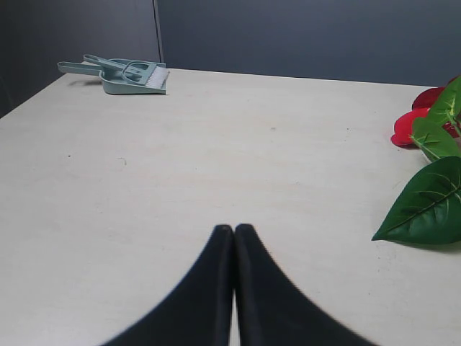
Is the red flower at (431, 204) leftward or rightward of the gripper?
right
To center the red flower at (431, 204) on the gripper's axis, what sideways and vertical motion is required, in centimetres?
18.7 centimetres right, 8.7 centimetres down
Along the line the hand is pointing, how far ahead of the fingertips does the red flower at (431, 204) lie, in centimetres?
19.7 centimetres
